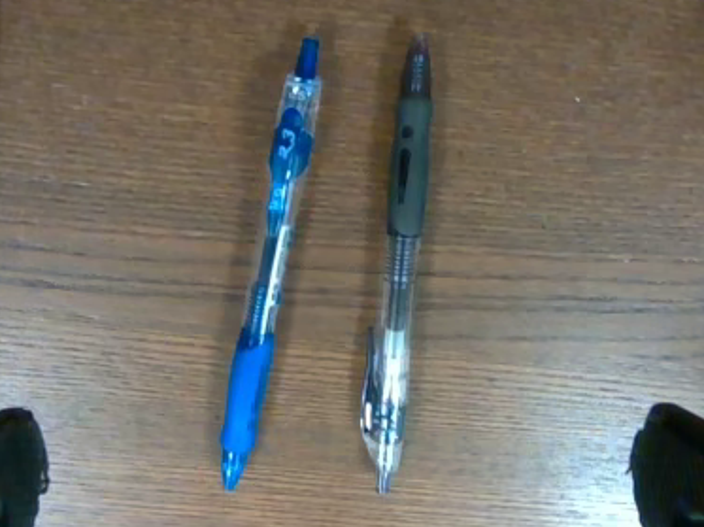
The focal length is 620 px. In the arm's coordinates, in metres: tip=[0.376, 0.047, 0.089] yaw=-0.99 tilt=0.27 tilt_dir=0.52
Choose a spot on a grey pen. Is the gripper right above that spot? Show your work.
Grey pen: pixel (389, 350)
Going straight down, the gripper lands at: (338, 270)
Offset right in the image ≈ 0.016 m
Offset up in the image ≈ -0.023 m
Image right, in the arm's axes = (cos(yaw), sin(yaw)) = (cos(-0.99), sin(-0.99)) = (0.549, -0.836)
Image up, in the arm's axes = (-sin(yaw), cos(yaw)) = (0.836, 0.549)
Move = offset right · image right + offset up · image up = 0.016 · (0.549, -0.836) + (-0.023) · (0.836, 0.549) = (-0.010, -0.026) m
Goal = tip + move = (0.376, 0.047) + (-0.010, -0.026) = (0.366, 0.021) m
Distance to move = √((-0.010)² + (-0.026)²) = 0.028 m
Lined up (within 0.02 m)? 0.028 ≥ 0.02, so no
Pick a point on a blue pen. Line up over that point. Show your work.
Blue pen: pixel (301, 89)
Going straight down, the gripper lands at: (338, 270)
Offset right in the image ≈ -0.011 m
Offset up in the image ≈ 0.055 m
Image right, in the arm's axes = (cos(yaw), sin(yaw)) = (cos(-0.99), sin(-0.99)) = (0.549, -0.836)
Image up, in the arm's axes = (-sin(yaw), cos(yaw)) = (0.836, 0.549)
Move = offset right · image right + offset up · image up = -0.011 · (0.549, -0.836) + 0.055 · (0.836, 0.549) = (0.040, 0.039) m
Goal = tip + move = (0.376, 0.047) + (0.040, 0.039) = (0.416, 0.086) m
Distance to move = √(0.040² + 0.039²) = 0.056 m
Already lined up (within 0.02 m)? 0.056 ≥ 0.02, so no
